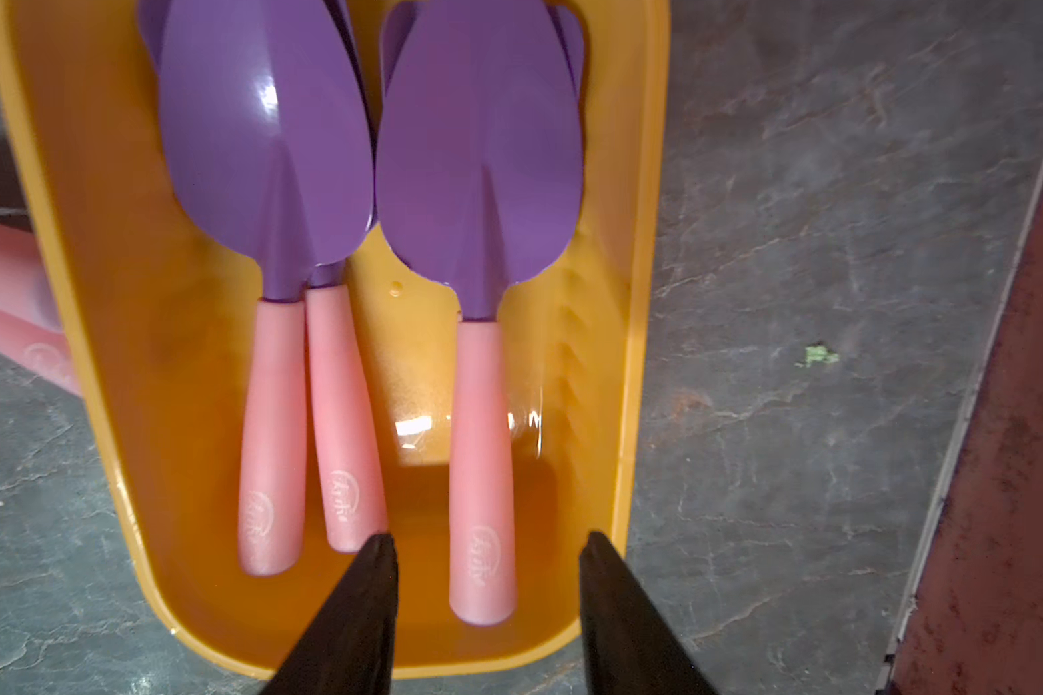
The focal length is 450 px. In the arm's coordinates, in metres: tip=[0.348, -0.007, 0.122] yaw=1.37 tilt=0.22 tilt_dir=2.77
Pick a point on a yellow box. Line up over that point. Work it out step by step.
Yellow box: at (155, 294)
Spot straight below the gripper: (478, 403)
Offset right in the image ≈ -0.108 m
Offset up in the image ≈ 0.038 m
Image right, in the arm's axes = (cos(yaw), sin(yaw)) = (cos(1.37), sin(1.37)) = (0.199, 0.980)
Image up, in the arm's axes = (-sin(yaw), cos(yaw)) = (-0.980, 0.199)
Move = offset right · image right + offset up · image up = -0.108 · (0.199, 0.980) + 0.038 · (-0.980, 0.199) = (-0.059, -0.098) m
Target = tip + move = (0.348, -0.007) + (-0.059, -0.098) = (0.289, -0.105) m
Length of the move = √((-0.059)² + (-0.098)²) = 0.114 m
Lined up before the move (within 0.02 m)? 0.114 ≥ 0.02, so no
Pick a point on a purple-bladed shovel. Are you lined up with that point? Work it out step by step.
Purple-bladed shovel: at (480, 152)
Spot straight below the gripper: (478, 403)
Offset right in the image ≈ 0.001 m
Offset up in the image ≈ 0.082 m
Image right, in the arm's axes = (cos(yaw), sin(yaw)) = (cos(1.37), sin(1.37)) = (0.199, 0.980)
Image up, in the arm's axes = (-sin(yaw), cos(yaw)) = (-0.980, 0.199)
Move = offset right · image right + offset up · image up = 0.001 · (0.199, 0.980) + 0.082 · (-0.980, 0.199) = (-0.080, 0.017) m
Target = tip + move = (0.348, -0.007) + (-0.080, 0.017) = (0.268, 0.010) m
Length of the move = √((-0.080)² + 0.017²) = 0.082 m
Lined up (within 0.02 m)? 0.082 ≥ 0.02, so no
